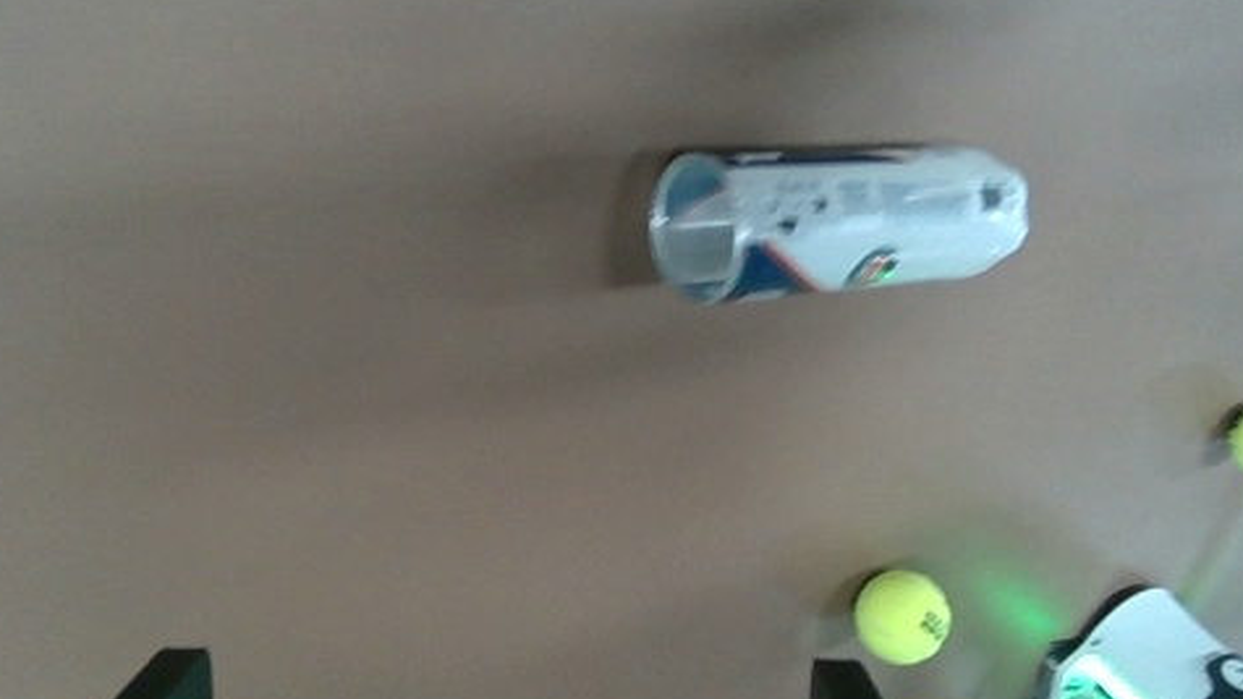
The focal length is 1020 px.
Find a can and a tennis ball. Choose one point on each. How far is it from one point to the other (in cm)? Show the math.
Can: at (752, 226), depth: about 49.0 cm
Tennis ball: at (901, 613), depth: about 73.1 cm
Difference across the image: about 29.6 cm
Depth difference = 73.1 - 49.0 = 24.1 cm
Distance = sqrt(difference across the image^2 + depth difference^2) = sqrt(29.6^2 + 24.1^2) = 38.2 cm
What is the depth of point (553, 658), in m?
0.644
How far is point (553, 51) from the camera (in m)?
0.470
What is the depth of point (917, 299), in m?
0.661
